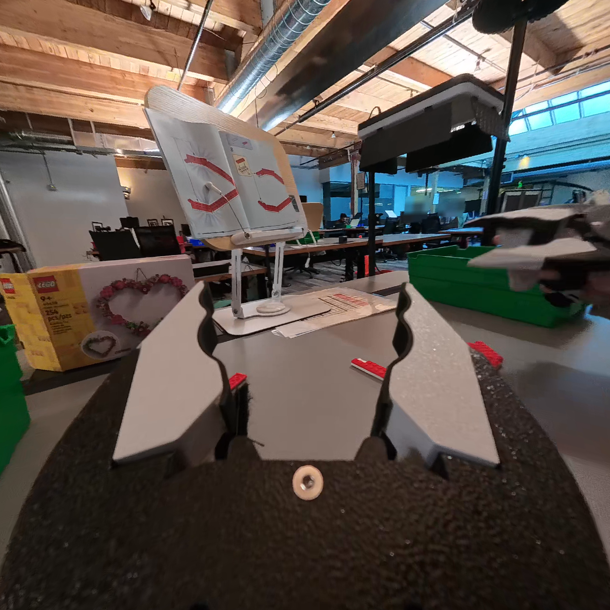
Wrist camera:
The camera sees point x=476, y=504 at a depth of 5.0 centimetres.
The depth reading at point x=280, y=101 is 360.6 centimetres.
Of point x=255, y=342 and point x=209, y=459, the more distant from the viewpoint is point x=255, y=342.
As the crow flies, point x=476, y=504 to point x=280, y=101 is 461.2 centimetres.
